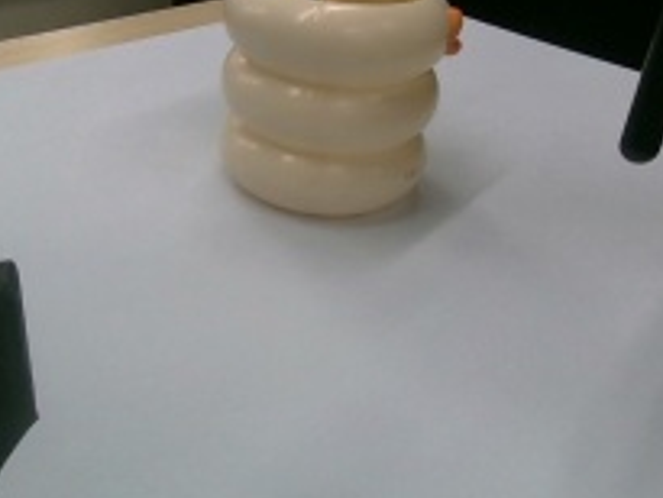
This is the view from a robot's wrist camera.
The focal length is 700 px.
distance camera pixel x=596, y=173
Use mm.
Roughly 403 millimetres from the viewpoint.
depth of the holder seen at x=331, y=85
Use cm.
Maybe 29.3 centimetres.
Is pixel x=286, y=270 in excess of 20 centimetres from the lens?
Yes
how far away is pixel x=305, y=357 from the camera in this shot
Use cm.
It's 25.5 centimetres away.
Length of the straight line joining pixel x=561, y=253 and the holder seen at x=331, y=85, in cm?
Close to 13.3 centimetres.
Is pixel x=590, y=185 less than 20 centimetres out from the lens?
No
